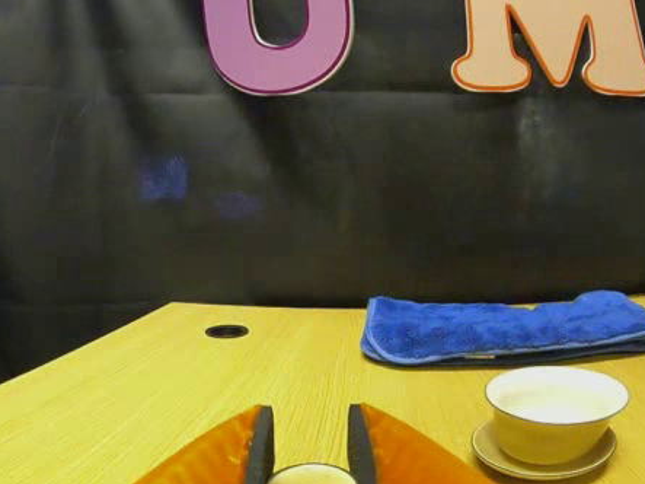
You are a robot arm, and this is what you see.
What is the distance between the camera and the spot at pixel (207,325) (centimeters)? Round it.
59
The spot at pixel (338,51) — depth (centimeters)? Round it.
54
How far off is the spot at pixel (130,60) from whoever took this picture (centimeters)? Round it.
62
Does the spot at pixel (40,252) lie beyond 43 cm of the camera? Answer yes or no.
Yes.
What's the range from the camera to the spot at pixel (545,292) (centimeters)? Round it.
64
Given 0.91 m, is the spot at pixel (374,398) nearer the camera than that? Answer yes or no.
Yes.
